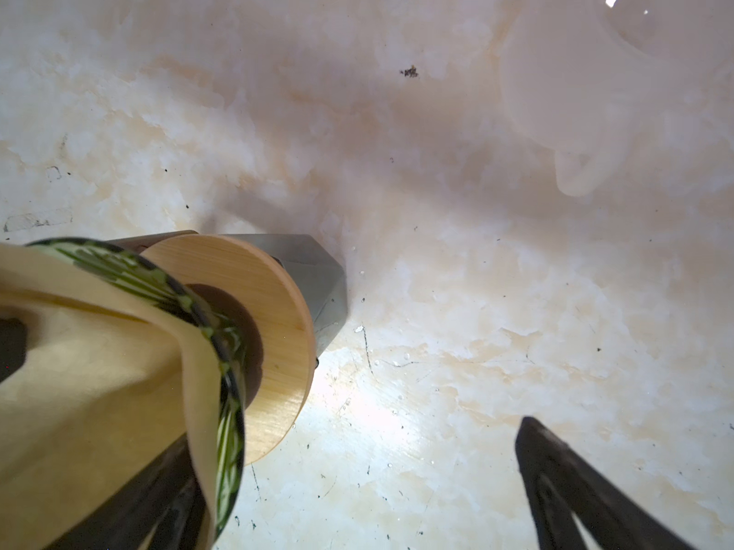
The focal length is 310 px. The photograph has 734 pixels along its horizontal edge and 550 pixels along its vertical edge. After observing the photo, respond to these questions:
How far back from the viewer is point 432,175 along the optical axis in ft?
0.73

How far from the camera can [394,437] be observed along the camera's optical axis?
0.798 ft

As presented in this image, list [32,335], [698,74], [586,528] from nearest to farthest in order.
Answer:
[586,528] < [32,335] < [698,74]

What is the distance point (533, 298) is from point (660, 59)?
0.17 metres

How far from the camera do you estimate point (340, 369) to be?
24.3cm

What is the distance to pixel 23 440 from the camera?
10.0 centimetres

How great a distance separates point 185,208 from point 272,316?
16.9cm

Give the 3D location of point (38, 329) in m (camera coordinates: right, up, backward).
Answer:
(-0.101, -0.016, -0.094)

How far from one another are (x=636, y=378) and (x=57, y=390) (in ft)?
1.03

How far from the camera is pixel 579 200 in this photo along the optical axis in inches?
8.42

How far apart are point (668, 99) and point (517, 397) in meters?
0.21

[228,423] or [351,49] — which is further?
[351,49]

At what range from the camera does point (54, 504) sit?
9.7 centimetres

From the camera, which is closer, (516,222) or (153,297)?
(153,297)

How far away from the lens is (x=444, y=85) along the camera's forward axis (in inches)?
8.51

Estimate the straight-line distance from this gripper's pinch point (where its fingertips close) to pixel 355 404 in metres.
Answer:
0.15

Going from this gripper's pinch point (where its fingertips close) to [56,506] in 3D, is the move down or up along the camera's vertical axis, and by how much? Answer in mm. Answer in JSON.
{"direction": "down", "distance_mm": 21}

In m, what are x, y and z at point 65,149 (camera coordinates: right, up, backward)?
(-0.254, 0.099, -0.253)

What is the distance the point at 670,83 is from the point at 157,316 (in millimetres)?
310

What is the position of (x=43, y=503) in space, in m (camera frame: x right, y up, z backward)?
(-0.099, -0.066, -0.097)

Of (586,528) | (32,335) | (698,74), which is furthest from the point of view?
(698,74)

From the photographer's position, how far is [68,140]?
0.25 metres

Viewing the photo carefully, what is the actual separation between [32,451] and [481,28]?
12.08 inches

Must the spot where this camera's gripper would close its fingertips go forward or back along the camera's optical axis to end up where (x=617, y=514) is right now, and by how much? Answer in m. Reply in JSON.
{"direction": "back", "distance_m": 0.034}

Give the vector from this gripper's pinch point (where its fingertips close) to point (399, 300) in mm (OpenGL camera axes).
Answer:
(26, 29, -137)

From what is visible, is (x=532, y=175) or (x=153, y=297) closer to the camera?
(x=153, y=297)

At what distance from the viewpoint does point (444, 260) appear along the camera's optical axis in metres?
0.23
